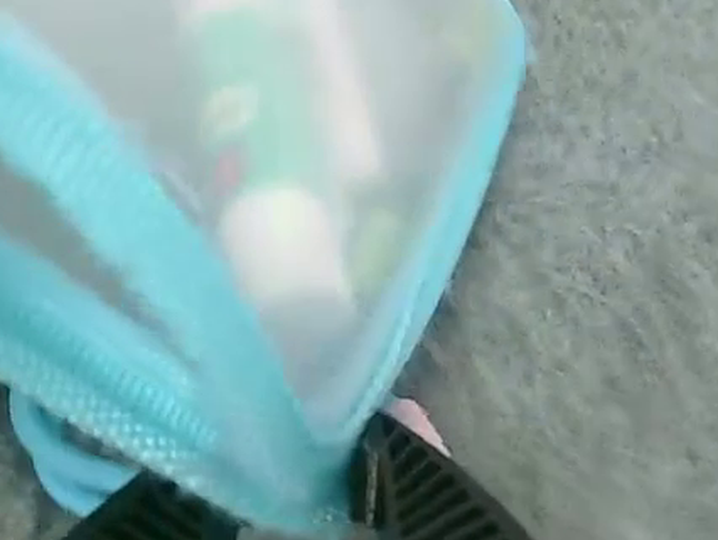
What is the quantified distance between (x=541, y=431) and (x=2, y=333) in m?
0.15

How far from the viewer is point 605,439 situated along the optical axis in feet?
0.72

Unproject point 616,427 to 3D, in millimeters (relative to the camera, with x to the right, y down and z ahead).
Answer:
(76, 46, 222)

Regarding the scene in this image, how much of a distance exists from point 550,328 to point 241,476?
5.45 inches

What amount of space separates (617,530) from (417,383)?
7.0 cm

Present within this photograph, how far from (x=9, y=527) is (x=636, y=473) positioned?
166mm

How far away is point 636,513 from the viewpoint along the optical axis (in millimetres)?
213

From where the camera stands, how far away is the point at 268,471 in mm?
117

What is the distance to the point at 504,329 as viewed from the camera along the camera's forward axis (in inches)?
8.78

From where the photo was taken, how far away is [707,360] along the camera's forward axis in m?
0.24

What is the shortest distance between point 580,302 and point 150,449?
0.16 m

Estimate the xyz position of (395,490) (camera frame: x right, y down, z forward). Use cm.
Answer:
(0.5, 3.2, 11.1)

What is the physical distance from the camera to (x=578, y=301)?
0.23m

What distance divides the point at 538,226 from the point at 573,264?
0.053 feet

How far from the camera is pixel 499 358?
8.61 inches

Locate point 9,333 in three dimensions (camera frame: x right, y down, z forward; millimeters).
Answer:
(-46, 8, 100)

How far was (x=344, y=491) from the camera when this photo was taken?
0.13 meters

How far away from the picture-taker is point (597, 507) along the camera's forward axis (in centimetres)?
21.0
